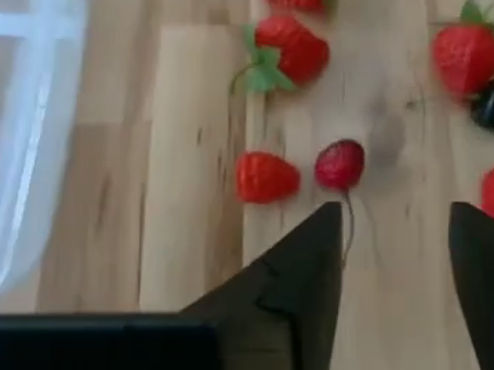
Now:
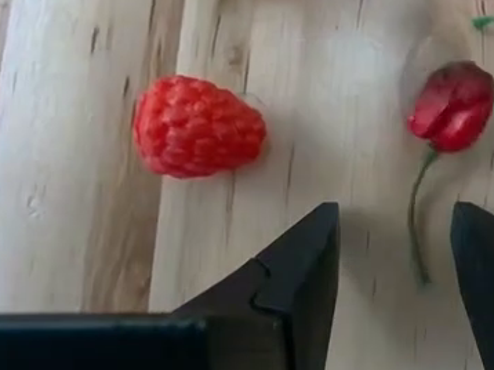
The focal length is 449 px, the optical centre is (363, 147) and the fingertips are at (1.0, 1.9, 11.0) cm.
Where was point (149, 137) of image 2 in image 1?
[239, 185]
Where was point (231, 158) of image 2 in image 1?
[283, 191]
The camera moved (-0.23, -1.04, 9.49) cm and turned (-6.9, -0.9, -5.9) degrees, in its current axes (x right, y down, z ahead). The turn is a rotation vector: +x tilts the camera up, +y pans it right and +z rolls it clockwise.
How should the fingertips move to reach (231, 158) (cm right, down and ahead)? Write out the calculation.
In image 1: (283, 191)
Lens distortion: small
Corrected for the turn = (283, 191) rotated by (6.9, 0.9, 5.9) degrees = (289, 129)
Disparity in x = 289 − 231 = 58 px
Pixels from centre = 289 − 363 = -74 px
Depth = (focal length × move right − pixels from centre × move ahead) ÷ disparity = (449 × (-0.23) − (-74) × 9.49) ÷ 58 = (-103.27 − (-702.26)) ÷ 58 = 598.99 ÷ 58 = 10.3 cm
Right of the camera = (x − centre x) × depth ÷ focal length = (231 − 363) × 10.3 ÷ 449 = -3.0 cm
Down from the camera = (y − centre y) × depth ÷ focal length = (158 − 147) × 10.3 ÷ 449 = 0.3 cm
Offset = (right, down, depth) − fingertips = (-3.0, 0.3, 10.3) − (1.0, 1.9, 11.0) = (-4.0, -1.6, -0.7) cm
Between the fingers? no
